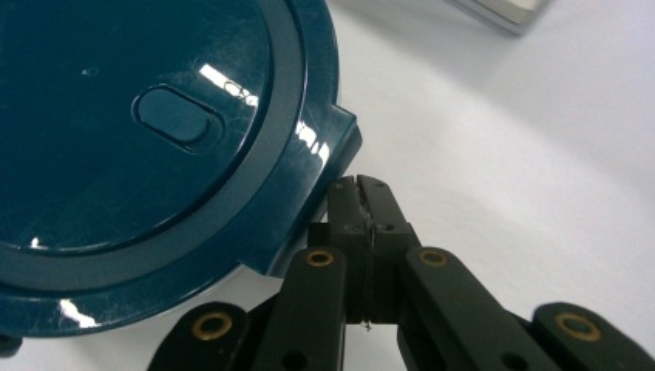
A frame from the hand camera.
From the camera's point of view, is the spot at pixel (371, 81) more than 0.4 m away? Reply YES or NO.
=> NO
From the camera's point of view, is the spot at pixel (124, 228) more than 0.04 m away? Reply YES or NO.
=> YES
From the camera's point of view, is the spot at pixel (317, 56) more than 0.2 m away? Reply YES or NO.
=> NO
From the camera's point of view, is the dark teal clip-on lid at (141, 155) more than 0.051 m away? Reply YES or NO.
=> YES
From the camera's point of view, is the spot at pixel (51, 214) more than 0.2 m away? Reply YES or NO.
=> NO
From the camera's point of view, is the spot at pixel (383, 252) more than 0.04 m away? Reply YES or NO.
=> YES
